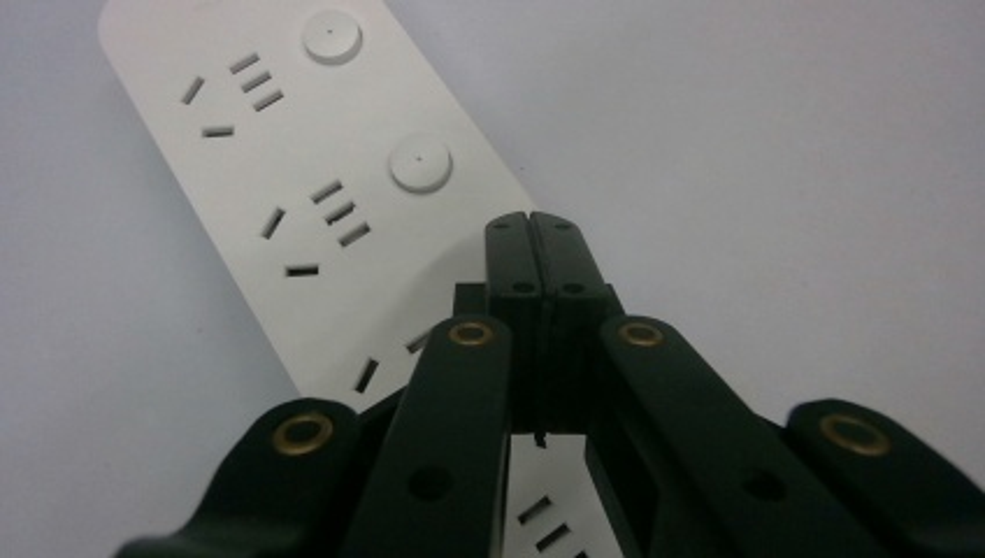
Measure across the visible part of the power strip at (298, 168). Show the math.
Actual size ≈ 6.8 cm
Edges: (204, 224), (443, 84)
Size in the image = √((443 − 204)² + (224 − 84)²) = 277 px
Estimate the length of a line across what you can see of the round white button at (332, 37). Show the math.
Actual size ≈ 1.5 cm
Edges: (303, 37), (361, 37)
Size in the image = 361 − 303 = 58 px
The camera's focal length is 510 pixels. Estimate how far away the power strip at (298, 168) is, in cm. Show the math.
Distance from the camera = focal length × actual size ÷ size in the image = 510 × 6.8 ÷ 277 = 12.5 cm
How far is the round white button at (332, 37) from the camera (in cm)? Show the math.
Distance from the camera = focal length × actual size ÷ size in the image = 510 × 1.5 ÷ 58 = 13.2 cm
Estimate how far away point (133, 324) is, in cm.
14.4
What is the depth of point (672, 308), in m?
0.144
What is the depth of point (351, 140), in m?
0.125
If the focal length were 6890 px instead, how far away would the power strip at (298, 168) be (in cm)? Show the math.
Distance from the camera = focal length × actual size ÷ size in the image = 6890 × 6.8 ÷ 277 = 169.1 cm
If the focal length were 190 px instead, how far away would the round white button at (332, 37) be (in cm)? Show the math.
Distance from the camera = focal length × actual size ÷ size in the image = 190 × 1.5 ÷ 58 = 4.9 cm
